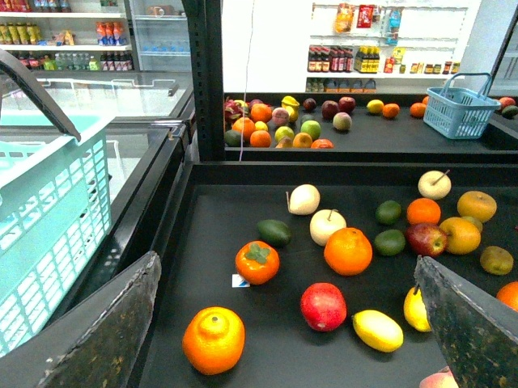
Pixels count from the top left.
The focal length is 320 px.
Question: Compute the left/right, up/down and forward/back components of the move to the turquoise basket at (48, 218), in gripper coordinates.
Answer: 24.6 centimeters left / 13.2 centimeters down / 22.4 centimeters forward

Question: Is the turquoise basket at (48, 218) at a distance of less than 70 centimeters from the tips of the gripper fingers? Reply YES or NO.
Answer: YES

